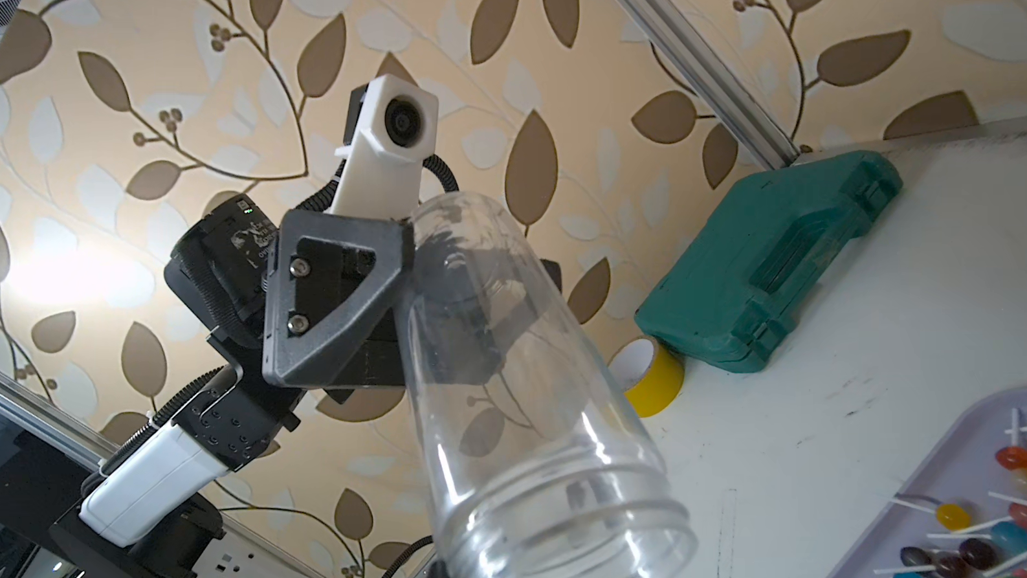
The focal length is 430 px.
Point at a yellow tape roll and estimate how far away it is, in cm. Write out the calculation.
Pixel: (648, 370)
Opposite edges: (628, 343), (670, 402)
Size in the image = √((670 - 628)² + (402 - 343)²) = 72 px
Actual size ≈ 9.3 cm
Distance from the camera = focal length × actual size / size in the image = 430 × 9.3 / 72 = 55.5 cm
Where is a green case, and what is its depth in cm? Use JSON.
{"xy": [722, 305], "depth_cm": 46.8}
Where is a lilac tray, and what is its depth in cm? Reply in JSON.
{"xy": [959, 472], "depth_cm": 26.8}
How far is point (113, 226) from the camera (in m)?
0.671
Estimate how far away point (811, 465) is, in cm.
34.9
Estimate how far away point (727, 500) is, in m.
0.391
